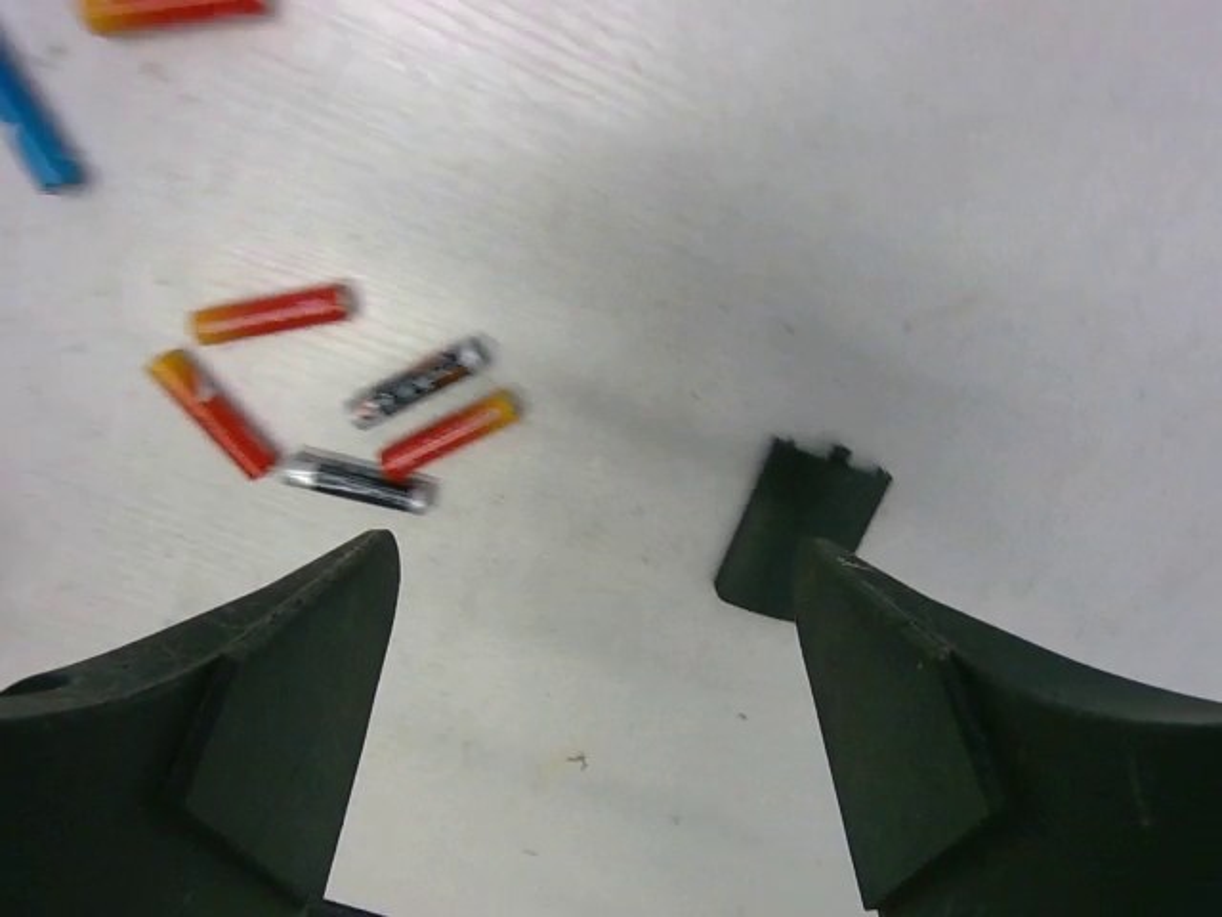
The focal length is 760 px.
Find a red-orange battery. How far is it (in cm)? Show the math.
Pixel: (188, 383)
Opposite edges: (160, 355), (271, 469)
Apparent span = √((271 − 160)² + (469 − 355)²) = 159 px
Actual span ≈ 4.3 cm
Depth = focal length × actual span ÷ apparent span = 760 × 4.3 ÷ 159 = 20.6 cm
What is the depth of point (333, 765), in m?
0.11
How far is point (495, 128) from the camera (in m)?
0.20
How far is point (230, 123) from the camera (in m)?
0.19
